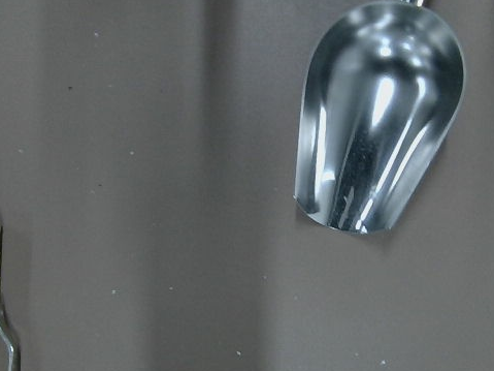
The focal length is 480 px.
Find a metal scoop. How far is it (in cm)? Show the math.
Location: (385, 80)
Edges: (305, 84), (452, 121)
Size in pixels = sqrt((452 - 305)^2 + (121 - 84)^2) = 152 px
Real size: about 9.6 cm
Distance = focal length * real size / size in pixels = 480 * 9.6 / 152 = 30.3 cm
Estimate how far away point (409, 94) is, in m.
0.306
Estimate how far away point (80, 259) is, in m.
0.354
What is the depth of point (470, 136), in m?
0.330
